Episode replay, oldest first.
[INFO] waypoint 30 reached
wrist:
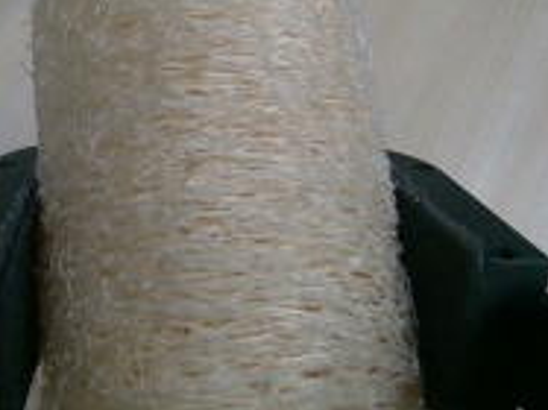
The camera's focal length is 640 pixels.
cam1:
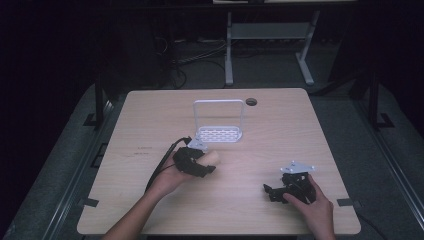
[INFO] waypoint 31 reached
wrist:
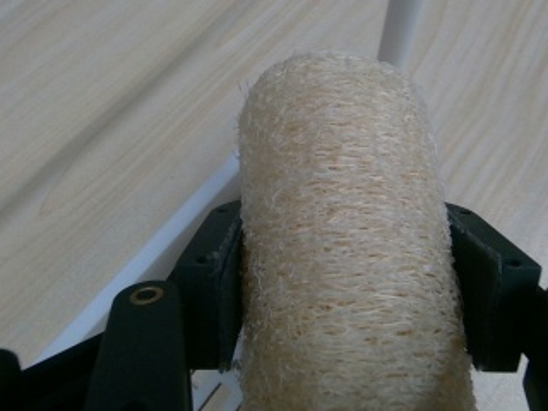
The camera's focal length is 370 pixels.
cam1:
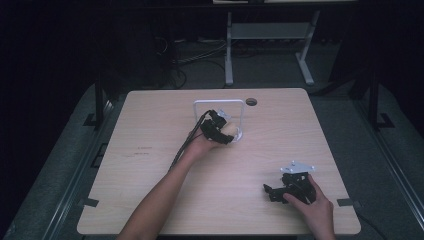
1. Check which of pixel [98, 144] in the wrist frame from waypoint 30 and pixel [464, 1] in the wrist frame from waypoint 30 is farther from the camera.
Pixel [464, 1] in the wrist frame from waypoint 30.
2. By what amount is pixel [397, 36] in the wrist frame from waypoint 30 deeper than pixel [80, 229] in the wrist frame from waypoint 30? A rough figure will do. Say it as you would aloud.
Five inches.
